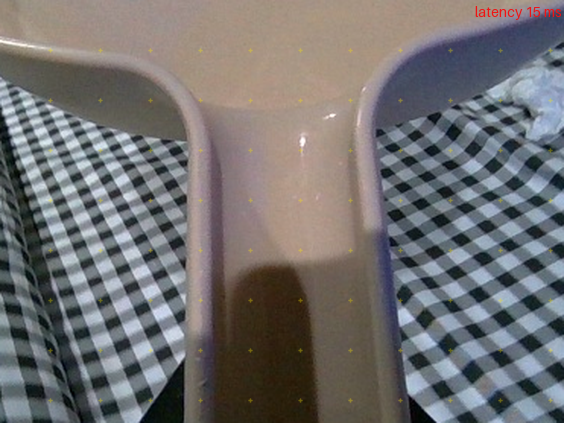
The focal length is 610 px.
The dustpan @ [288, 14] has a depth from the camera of 0.172 metres.
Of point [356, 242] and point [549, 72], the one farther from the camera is point [549, 72].
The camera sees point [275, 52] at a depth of 0.168 metres.
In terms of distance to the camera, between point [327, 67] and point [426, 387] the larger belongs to point [426, 387].
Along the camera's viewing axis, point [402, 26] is 0.171 metres out.
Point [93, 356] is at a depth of 0.374 metres.
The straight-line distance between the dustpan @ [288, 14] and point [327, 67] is 0.020 metres.
